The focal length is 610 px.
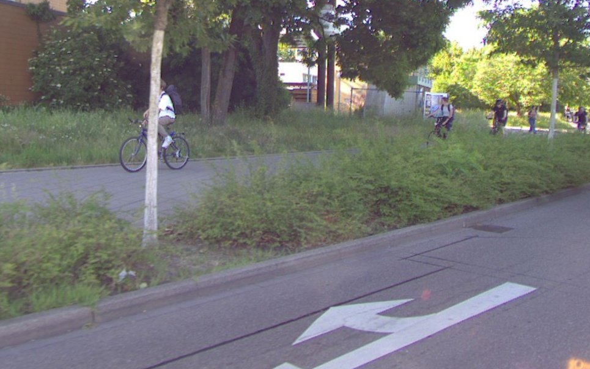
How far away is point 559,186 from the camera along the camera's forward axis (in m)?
11.9

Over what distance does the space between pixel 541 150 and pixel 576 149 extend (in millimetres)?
2810

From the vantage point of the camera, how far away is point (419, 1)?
21.9 m

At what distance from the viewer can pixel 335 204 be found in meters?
6.84

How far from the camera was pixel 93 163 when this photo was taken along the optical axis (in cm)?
1160

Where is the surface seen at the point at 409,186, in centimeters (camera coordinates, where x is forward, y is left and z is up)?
(836, -147, -2)

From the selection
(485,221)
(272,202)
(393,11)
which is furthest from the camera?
(393,11)

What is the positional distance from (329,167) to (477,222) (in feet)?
7.00

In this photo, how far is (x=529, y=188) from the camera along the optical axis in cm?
1100

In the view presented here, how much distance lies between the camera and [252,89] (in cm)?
2893

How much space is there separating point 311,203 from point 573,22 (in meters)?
9.71

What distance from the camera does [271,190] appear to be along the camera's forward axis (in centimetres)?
679

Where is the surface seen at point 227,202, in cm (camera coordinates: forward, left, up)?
(703, 78, -20)

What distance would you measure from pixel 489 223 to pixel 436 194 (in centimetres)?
112

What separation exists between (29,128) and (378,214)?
842cm

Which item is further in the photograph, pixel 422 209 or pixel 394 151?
pixel 394 151

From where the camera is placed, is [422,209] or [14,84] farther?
[14,84]

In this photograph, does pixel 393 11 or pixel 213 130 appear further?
pixel 393 11

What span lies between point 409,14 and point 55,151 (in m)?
11.7

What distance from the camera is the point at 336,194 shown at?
7.36 meters

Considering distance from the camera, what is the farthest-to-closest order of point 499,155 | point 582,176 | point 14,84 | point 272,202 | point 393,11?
point 14,84 > point 393,11 > point 582,176 > point 499,155 > point 272,202

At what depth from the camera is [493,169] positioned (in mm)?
10159

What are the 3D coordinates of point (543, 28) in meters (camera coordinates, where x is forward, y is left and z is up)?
(15.08, -5.78, 3.56)
